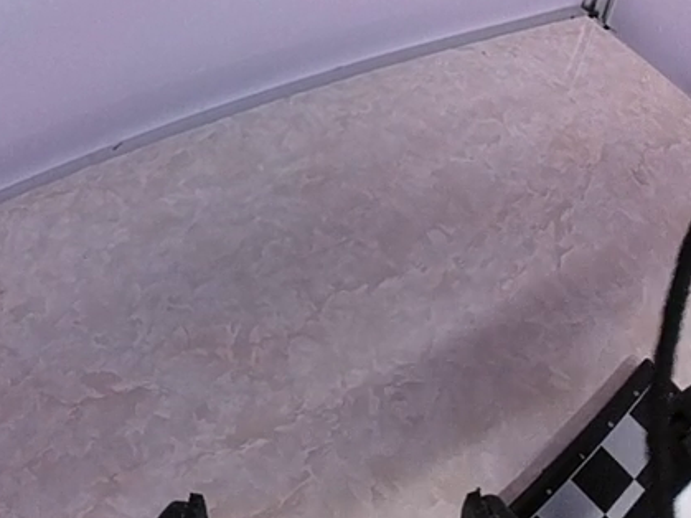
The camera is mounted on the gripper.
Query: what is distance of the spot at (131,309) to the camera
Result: About 39.0 cm
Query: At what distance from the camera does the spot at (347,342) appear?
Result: About 38.5 cm
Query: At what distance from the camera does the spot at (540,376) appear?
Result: About 37.4 cm
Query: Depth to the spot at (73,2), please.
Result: About 38.5 cm
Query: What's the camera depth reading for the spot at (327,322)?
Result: About 39.3 cm
